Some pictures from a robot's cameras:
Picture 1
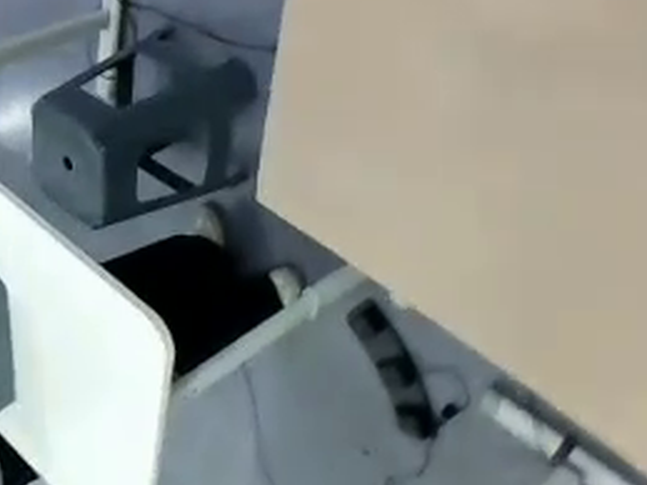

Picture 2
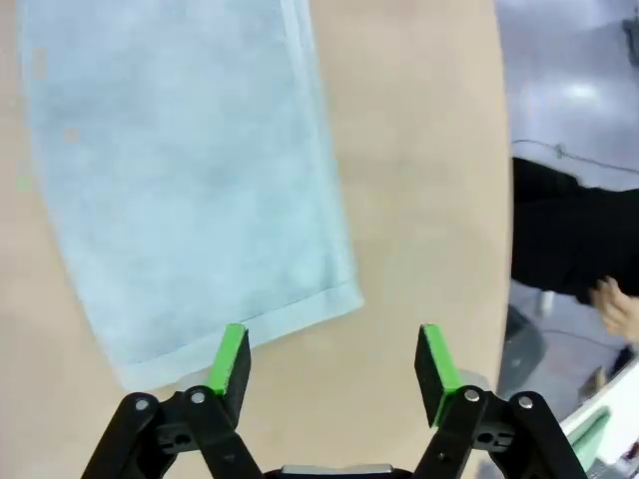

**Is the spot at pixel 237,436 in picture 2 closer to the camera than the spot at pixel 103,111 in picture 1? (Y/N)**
Y

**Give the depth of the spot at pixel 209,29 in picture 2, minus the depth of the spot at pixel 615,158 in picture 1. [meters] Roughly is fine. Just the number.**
-0.4

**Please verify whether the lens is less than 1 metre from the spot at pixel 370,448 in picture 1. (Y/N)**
N

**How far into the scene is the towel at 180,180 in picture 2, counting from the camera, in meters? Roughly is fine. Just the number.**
0.2

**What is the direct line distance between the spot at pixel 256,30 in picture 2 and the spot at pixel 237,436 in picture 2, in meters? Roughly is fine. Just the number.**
0.2

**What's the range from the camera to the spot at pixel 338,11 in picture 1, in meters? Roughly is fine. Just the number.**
0.7

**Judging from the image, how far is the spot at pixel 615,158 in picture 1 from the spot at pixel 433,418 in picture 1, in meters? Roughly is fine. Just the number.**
1.6

